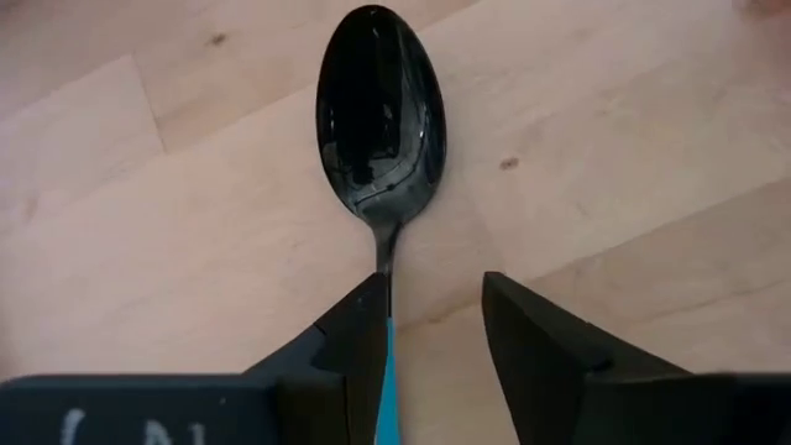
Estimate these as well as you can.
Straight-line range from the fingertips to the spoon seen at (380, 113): 5.5 cm.
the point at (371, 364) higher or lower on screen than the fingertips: Lower.
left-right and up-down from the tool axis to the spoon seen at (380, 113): Left by 1.6 cm; up by 4.7 cm.
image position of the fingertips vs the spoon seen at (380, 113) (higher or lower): Lower.
